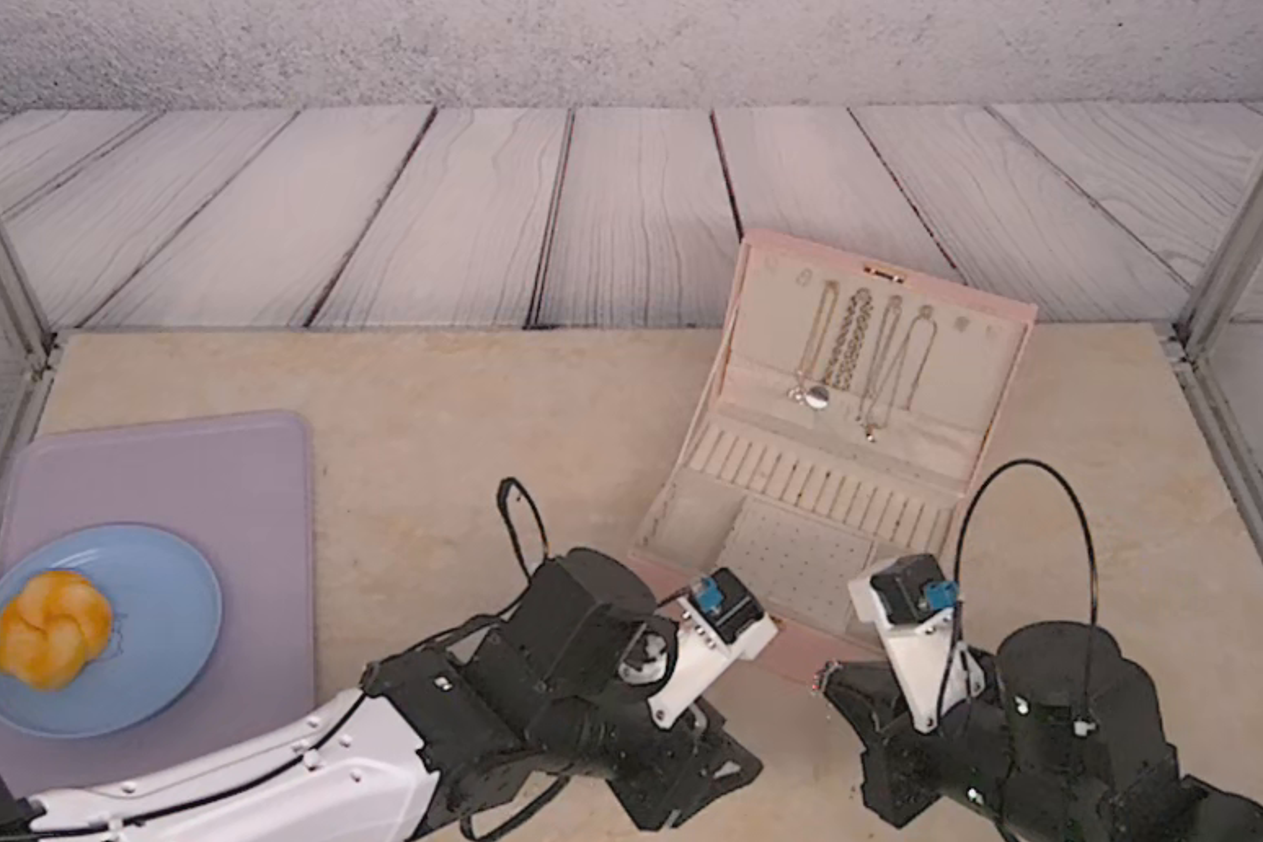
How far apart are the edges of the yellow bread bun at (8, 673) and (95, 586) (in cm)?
9.2
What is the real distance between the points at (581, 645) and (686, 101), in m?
0.596
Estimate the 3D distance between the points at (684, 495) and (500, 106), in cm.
37.5
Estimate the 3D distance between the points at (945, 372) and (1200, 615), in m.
0.314
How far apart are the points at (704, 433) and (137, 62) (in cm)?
57.5
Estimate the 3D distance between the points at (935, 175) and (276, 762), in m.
0.857
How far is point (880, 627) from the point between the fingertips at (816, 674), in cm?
10.7
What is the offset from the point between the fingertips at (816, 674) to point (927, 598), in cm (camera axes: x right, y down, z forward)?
3.4, -6.5, -11.8
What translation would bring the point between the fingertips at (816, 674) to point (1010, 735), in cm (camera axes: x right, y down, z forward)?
6.1, -0.4, -16.5
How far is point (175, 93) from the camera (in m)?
1.065
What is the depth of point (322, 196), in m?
1.149
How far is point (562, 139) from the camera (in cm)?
110.2
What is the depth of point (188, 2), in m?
1.004
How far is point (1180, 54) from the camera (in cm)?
104.1
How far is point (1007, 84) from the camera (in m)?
1.061
